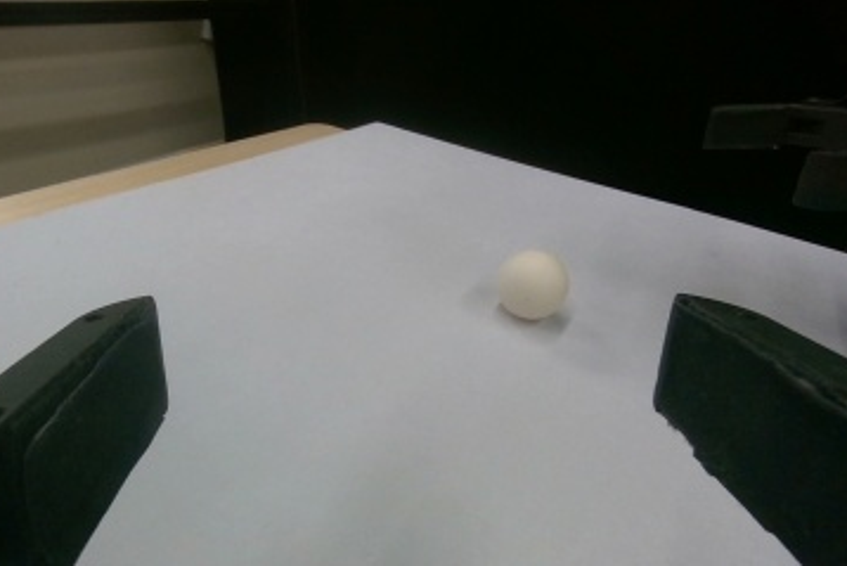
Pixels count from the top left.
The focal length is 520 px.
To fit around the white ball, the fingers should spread 36mm.
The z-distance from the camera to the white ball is 284mm.
